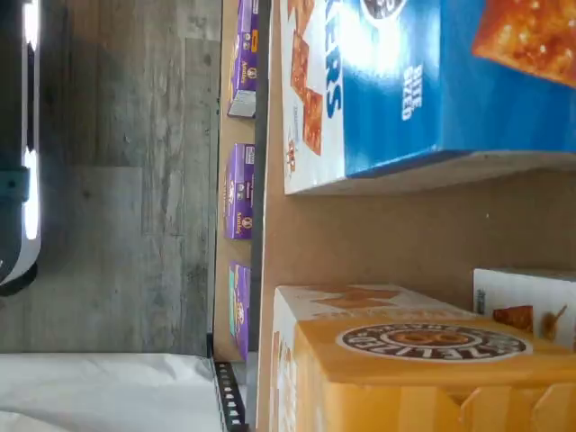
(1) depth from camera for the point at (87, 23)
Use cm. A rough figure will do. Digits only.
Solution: 99
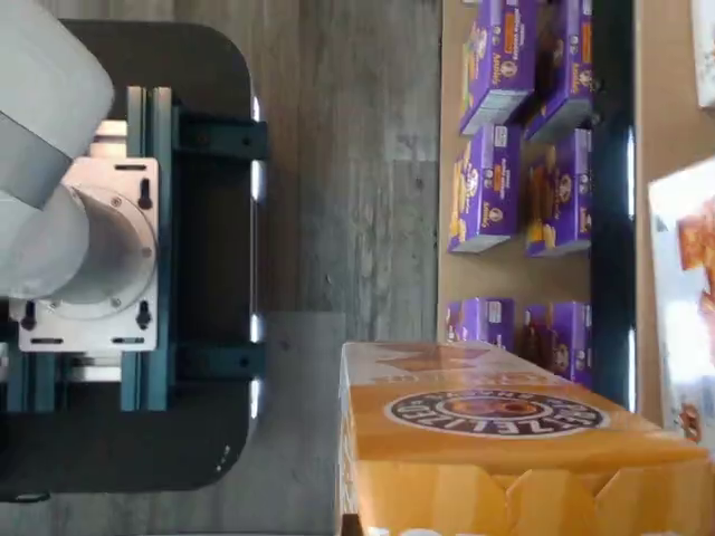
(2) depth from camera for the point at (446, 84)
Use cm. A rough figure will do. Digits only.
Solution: 104
